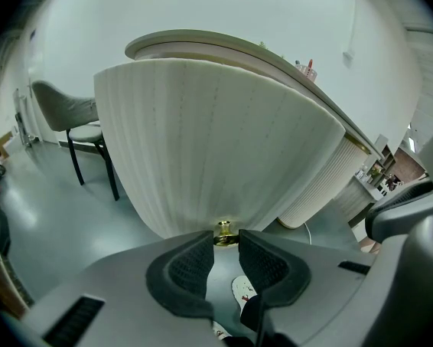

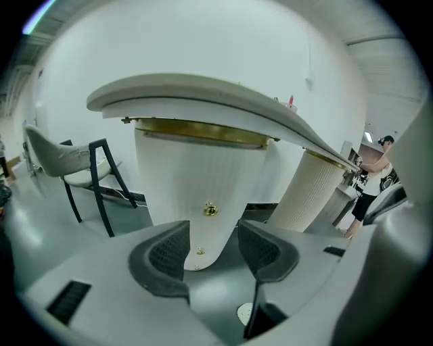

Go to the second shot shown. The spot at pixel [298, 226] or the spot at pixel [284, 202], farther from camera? The spot at pixel [284, 202]
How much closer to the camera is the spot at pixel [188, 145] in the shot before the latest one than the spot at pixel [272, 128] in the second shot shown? 3.3 cm
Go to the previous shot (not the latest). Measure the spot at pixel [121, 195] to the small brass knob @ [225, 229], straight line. Approx. 98.8 cm
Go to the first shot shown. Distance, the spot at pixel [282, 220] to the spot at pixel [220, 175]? Approx. 90.1 cm
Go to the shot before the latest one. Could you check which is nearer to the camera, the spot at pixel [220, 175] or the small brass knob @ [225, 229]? The spot at pixel [220, 175]
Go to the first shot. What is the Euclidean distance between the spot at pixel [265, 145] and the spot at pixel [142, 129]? Approx. 7.8 cm
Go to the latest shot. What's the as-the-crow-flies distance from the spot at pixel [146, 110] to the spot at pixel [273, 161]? Approx. 95.9 cm
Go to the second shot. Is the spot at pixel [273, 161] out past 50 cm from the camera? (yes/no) Yes
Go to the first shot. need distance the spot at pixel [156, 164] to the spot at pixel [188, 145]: Approx. 2.9 cm
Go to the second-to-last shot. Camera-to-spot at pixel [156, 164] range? Approx. 7.7 cm
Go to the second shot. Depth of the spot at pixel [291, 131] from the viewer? Approx. 11.2 cm
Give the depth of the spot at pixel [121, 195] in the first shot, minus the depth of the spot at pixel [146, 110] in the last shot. 68.8 cm
